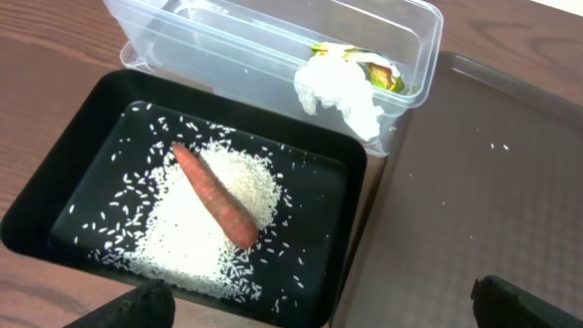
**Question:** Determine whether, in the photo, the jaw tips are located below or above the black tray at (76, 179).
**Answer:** Below.

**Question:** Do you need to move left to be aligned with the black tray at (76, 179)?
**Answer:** Yes.

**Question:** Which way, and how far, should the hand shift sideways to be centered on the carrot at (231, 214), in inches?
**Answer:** 3.2 in to the left.

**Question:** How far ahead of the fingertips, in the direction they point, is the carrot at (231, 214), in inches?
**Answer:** ~7.0 in.

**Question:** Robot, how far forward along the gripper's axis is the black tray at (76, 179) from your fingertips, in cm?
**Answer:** ~20.4 cm.

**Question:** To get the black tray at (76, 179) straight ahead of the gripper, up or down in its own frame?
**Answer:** Down.

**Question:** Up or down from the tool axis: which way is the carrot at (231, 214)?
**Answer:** Down.

